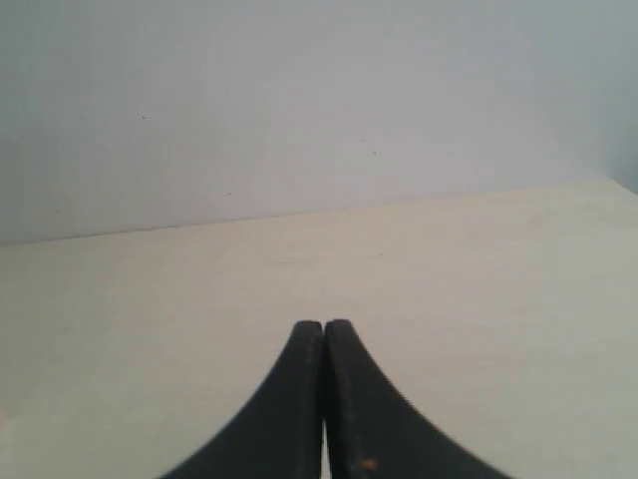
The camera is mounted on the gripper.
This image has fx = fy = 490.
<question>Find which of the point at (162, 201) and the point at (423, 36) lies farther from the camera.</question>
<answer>point at (162, 201)</answer>
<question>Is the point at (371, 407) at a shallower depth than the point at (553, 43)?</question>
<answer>yes</answer>
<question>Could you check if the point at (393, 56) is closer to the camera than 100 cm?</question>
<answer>yes</answer>
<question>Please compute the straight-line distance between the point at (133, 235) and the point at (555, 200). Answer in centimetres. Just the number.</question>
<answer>58.7</answer>
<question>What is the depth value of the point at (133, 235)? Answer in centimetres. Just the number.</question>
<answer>70.5</answer>
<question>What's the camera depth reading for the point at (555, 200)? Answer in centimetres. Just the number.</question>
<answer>66.7</answer>
